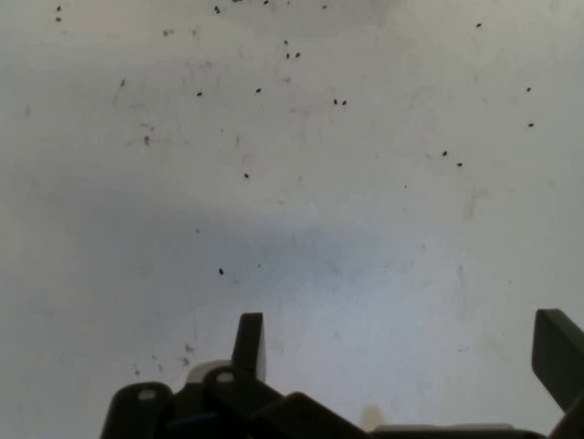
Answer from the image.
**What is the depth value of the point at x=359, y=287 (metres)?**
It's 0.32m away.

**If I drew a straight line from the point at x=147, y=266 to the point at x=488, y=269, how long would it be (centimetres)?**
Roughly 18cm.

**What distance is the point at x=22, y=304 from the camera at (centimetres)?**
The point at x=22, y=304 sits about 30cm away.

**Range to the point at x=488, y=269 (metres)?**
Estimated at 0.33m.

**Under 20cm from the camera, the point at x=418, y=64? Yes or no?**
No

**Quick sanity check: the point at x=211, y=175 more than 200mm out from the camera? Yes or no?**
Yes

